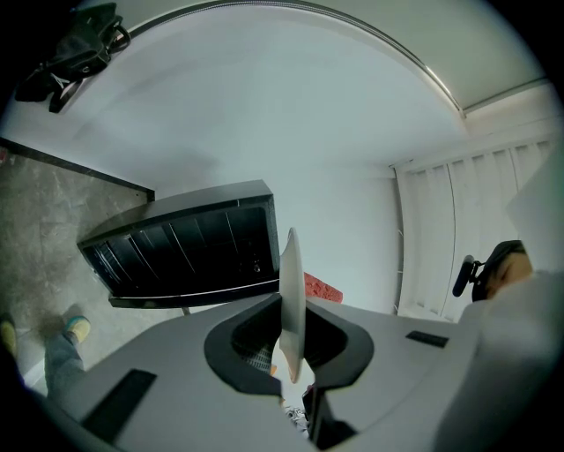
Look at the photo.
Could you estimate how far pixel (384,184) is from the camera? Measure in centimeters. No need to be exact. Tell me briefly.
From the viewpoint of this photo, pixel (384,184) is 139 cm away.
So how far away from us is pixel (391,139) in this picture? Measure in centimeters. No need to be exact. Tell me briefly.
The camera is separated from pixel (391,139) by 71 cm.
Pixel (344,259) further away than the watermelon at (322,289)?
yes
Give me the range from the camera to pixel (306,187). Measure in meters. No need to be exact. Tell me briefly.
The camera sees pixel (306,187) at a depth of 1.20 m.
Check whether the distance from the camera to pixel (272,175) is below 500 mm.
no
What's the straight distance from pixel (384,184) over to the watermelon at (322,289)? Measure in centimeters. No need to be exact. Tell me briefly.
Pixel (384,184) and the watermelon at (322,289) sit about 184 cm from each other.
